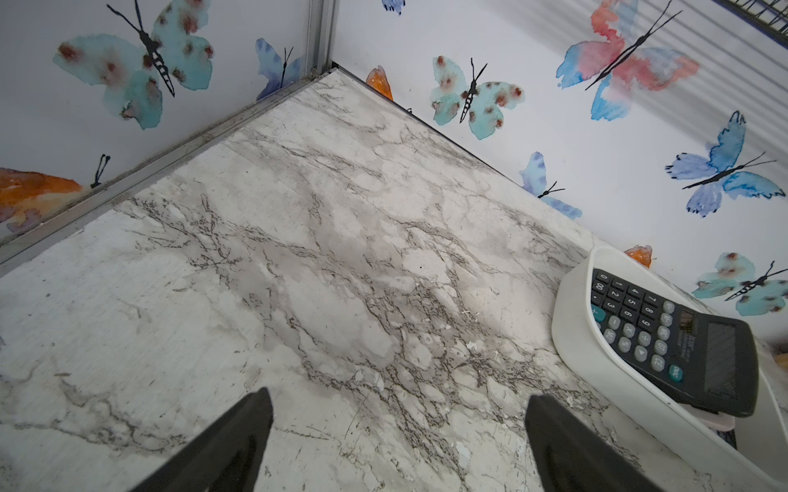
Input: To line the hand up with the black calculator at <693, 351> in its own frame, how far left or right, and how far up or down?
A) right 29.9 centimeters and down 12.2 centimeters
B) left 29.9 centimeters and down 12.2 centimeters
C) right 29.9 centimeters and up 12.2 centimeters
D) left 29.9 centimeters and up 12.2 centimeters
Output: A
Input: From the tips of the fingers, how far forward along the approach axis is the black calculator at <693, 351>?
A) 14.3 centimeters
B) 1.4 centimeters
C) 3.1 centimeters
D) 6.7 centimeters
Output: A
